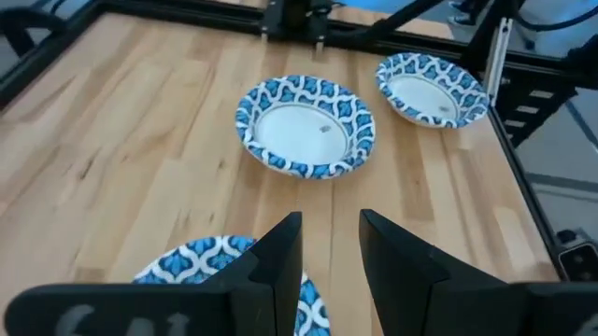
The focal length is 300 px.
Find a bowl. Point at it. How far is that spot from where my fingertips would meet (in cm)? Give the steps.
Where the fingertips would meet: pixel (329, 224), depth ≈ 11.0 cm
Bowl: pixel (304, 121), depth ≈ 44.2 cm
Ahead = object depth − fingertip depth = 44.2 − 11.0 = 33.2 cm
Right of the fingertips ≈ -0.7 cm
Down from the fingertips ≈ -9.1 cm
Total distance = √(ahead² + right² + down²) = √(33.2² + (-0.7)² + (-9.1)²) = 34.4 cm
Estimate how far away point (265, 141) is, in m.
0.40
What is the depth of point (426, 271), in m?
0.06
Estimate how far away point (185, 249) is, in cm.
27.5
